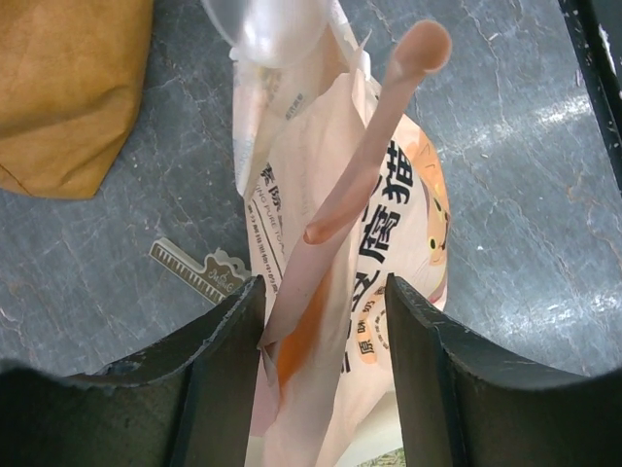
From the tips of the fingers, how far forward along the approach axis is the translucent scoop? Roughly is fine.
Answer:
11cm
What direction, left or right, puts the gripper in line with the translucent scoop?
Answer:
left
